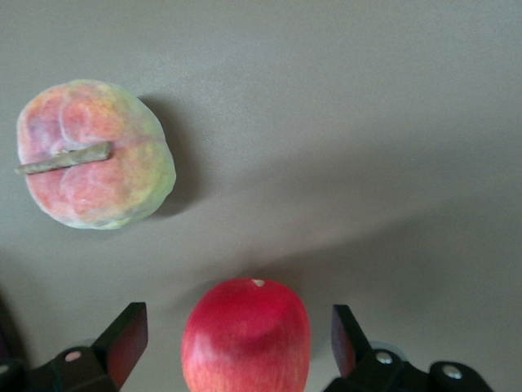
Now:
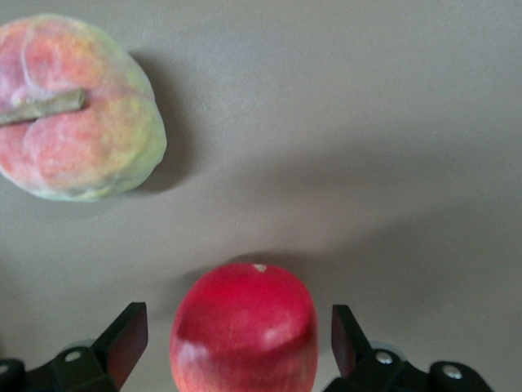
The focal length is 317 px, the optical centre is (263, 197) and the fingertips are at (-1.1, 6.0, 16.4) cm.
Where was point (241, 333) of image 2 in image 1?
[241, 340]
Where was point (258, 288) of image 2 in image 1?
[256, 302]
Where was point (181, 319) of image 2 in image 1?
[191, 329]
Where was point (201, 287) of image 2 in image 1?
[208, 301]
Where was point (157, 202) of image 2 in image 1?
[169, 224]
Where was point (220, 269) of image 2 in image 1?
[224, 284]
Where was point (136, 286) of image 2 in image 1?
[150, 297]
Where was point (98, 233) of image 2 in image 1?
[117, 252]
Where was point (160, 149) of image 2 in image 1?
[170, 182]
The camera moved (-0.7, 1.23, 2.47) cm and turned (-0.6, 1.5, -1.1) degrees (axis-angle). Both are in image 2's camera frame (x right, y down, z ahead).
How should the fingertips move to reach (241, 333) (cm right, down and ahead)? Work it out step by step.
Same point in image 1: (241, 340)
Lens distortion: small
Corrected for the turn = (241, 340) rotated by (0.6, -1.5, 1.1) degrees = (230, 336)
Parallax in x = 230 − 241 = -11 px
Pixels from centre = 230 − 263 = -33 px
Depth = (focal length × move right − pixels from centre × move ahead) / parallax = (317 × (-0.7) − (-33) × 2.47) / (-11) = (-221.9 − (-81.51)) / (-11) = -140.39 / (-11) = 12.8 cm
Right of the camera = (x − centre x) × depth / focal length = (241 − 263) × 12.8 / 317 = -0.9 cm
Down from the camera = (y − centre y) × depth / focal length = (333 − 197) × 12.8 / 317 = 5.5 cm
Offset = (right, down, depth) − fingertips = (-0.9, 5.5, 12.8) − (-1.1, 6.0, 16.4) = (0.2, -0.5, -3.6) cm
Between the fingers? maybe
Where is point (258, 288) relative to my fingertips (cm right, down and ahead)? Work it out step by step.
Same point in image 1: (256, 302)
Lens distortion: small, but the point shifts too little to triangulate reliably
Depth by eye ≈ 14.7 cm
Right of the camera = (x − centre x) × depth / focal length = (258 − 263) × 14.7 / 317 = -0.2 cm
Down from the camera = (y − centre y) × depth / focal length = (288 − 197) × 14.7 / 317 = 4.2 cm
Offset = (right, down, depth) − fingertips = (-0.2, 4.2, 14.7) − (-1.1, 6.0, 16.4) = (0.9, -1.8, -1.7) cm
Between the fingers? no
